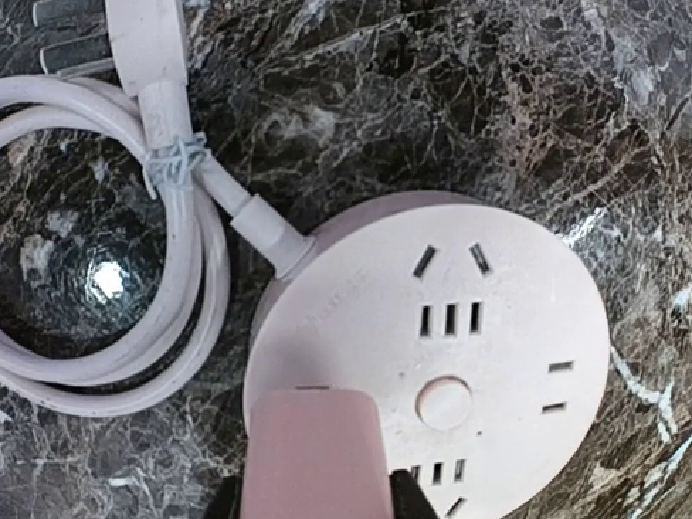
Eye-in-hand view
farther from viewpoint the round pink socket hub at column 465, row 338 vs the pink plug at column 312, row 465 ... the round pink socket hub
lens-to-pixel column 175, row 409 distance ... 14.2 cm
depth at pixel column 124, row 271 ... 13.0 cm
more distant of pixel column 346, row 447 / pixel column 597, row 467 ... pixel column 597, row 467
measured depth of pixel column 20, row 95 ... 10.2 cm
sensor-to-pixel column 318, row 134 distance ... 12.8 cm
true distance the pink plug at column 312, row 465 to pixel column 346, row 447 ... 0.8 cm
